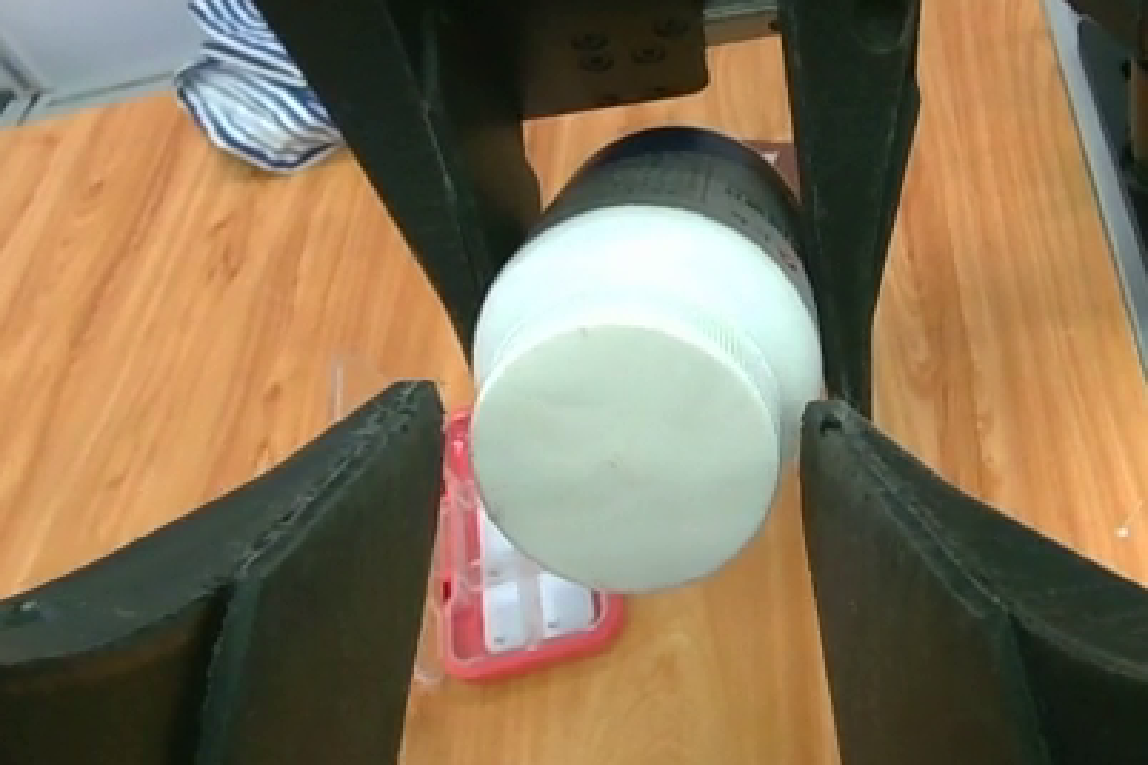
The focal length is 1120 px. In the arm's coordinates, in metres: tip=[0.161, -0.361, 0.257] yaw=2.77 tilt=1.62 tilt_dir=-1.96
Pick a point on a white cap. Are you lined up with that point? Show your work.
White cap: pixel (649, 361)
Going straight down, the gripper lands at: (600, 411)
Gap right in the picture ~ 0.012 m
Gap up in the picture ~ -0.006 m (measured parallel to the ground, though from here the point appears above the landing spot)
Picture right, in the arm's axes = (cos(yaw), sin(yaw)) = (cos(2.77), sin(2.77)) = (-0.932, 0.363)
Picture up, in the arm's axes = (-sin(yaw), cos(yaw)) = (-0.363, -0.932)
Move = gap right * picture right + gap up * picture up = 0.012 * (-0.932, 0.363) + (-0.006) * (-0.363, -0.932) = (-0.009, 0.010) m
New position = tip + move = (0.161, -0.361) + (-0.009, 0.010) = (0.152, -0.351) m
Distance to move = sqrt((-0.009)**2 + 0.010**2) = 0.013 m
Lined up (within 0.02 m)? 0.013 < 0.02, so yes
